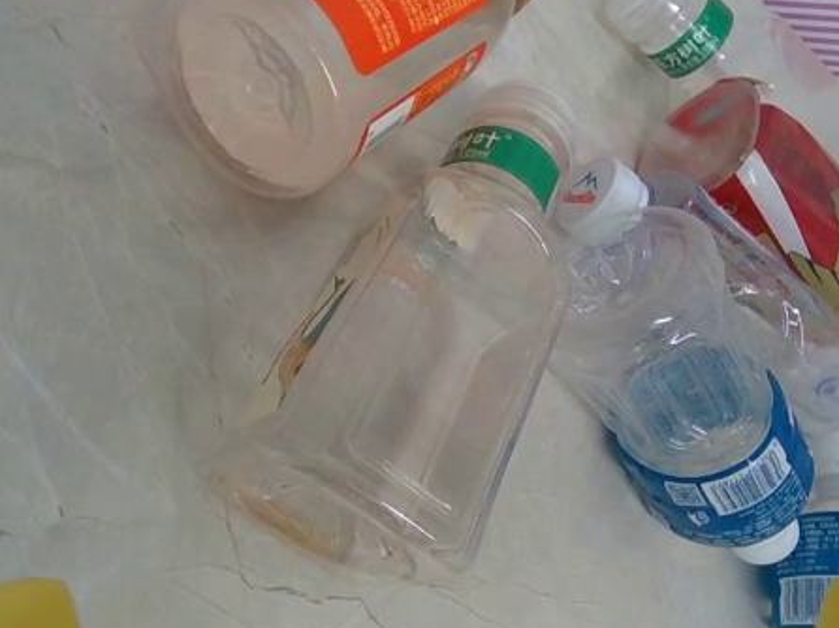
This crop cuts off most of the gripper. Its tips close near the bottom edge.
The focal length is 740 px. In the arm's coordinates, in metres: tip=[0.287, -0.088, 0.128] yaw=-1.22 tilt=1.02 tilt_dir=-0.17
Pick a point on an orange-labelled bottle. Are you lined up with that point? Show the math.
Orange-labelled bottle: pixel (348, 8)
Going straight down, the gripper lands at: (147, 623)
Offset right in the picture ~ 0.004 m
Offset up in the picture ~ 0.137 m
Picture right, in the arm's axes = (cos(yaw), sin(yaw)) = (cos(-1.22), sin(-1.22)) = (0.344, -0.939)
Picture up, in the arm's axes = (-sin(yaw), cos(yaw)) = (0.939, 0.344)
Move = offset right * picture right + offset up * picture up = 0.004 * (0.344, -0.939) + 0.137 * (0.939, 0.344) = (0.130, 0.043) m
Target = tip + move = (0.287, -0.088) + (0.130, 0.043) = (0.417, -0.045) m
Length of the move = sqrt(0.130**2 + 0.043**2) = 0.137 m
Lined up (within 0.02 m)? 0.137 >= 0.02, so no
